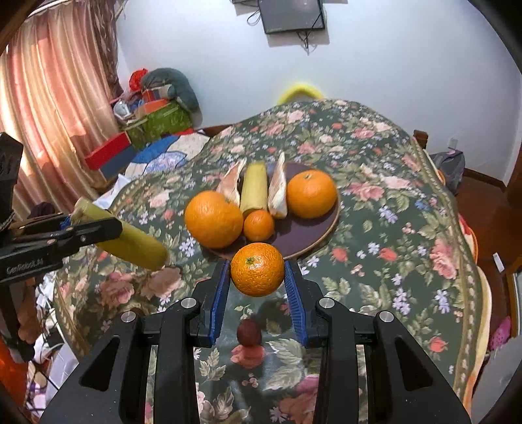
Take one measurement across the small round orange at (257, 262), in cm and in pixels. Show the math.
Actual span ~ 3.2 cm
Edges: (257, 242), (257, 296)
Span in pixels = 296 - 242 = 54 px
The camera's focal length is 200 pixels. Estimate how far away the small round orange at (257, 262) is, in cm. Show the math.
Depth = focal length * actual span / span in pixels = 200 * 3.2 / 54 = 11.9 cm
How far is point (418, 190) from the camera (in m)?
0.250
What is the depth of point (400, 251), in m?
0.192
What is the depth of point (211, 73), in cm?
128.2
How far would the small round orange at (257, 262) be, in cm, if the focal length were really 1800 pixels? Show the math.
Depth = focal length * actual span / span in pixels = 1800 * 3.2 / 54 = 106.7 cm
